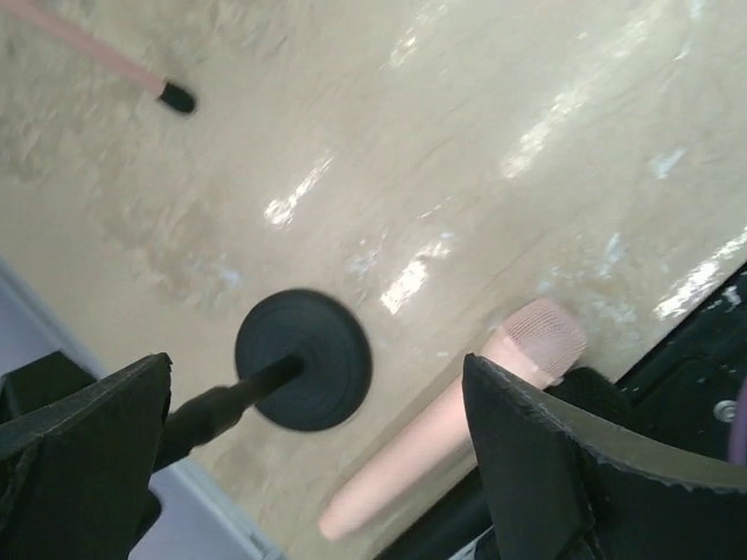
Which edge of the photo, right or left, is the pink microphone at pixel x=538, y=343 nearer to?

right

Want the pink rod at pixel x=109, y=57 closer to the image centre? Push it from which side, right or left?

left

